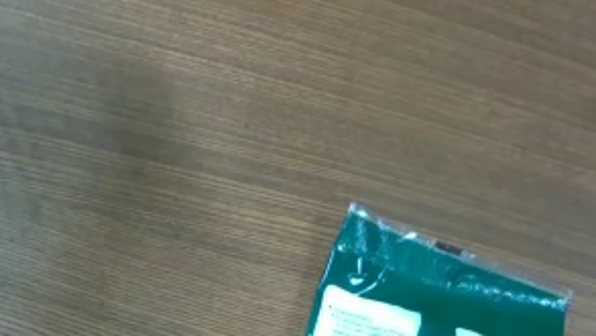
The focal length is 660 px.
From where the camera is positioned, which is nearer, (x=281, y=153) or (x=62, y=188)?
(x=62, y=188)

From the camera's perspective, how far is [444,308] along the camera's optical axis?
13.97 inches

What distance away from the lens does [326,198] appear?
14.67 inches

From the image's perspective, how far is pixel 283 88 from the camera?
0.39 metres

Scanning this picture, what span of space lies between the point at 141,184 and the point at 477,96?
211 mm

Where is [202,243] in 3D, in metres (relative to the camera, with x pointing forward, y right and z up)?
(0.348, -0.051, -0.040)

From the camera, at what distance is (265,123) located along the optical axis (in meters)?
0.38

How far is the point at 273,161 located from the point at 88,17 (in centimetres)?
13.6

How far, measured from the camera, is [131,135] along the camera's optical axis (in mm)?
357

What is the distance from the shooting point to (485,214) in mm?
392

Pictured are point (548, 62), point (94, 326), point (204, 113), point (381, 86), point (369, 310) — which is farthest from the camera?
point (548, 62)

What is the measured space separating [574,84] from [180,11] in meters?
0.25

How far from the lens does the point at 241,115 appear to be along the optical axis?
0.38m

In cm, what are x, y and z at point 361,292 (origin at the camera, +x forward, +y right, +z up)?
(34.8, 3.2, -6.5)

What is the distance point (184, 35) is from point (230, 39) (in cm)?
2.8

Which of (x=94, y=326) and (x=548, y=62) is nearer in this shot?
(x=94, y=326)

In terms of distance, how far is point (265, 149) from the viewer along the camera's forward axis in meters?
0.37

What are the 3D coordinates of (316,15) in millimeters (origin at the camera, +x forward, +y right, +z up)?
(409, 10, 93)

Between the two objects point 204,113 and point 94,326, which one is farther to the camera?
point 204,113

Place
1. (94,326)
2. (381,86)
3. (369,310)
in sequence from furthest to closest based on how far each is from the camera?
(381,86)
(369,310)
(94,326)

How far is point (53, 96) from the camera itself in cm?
35.3

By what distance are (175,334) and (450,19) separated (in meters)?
0.26

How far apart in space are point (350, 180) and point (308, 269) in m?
0.06
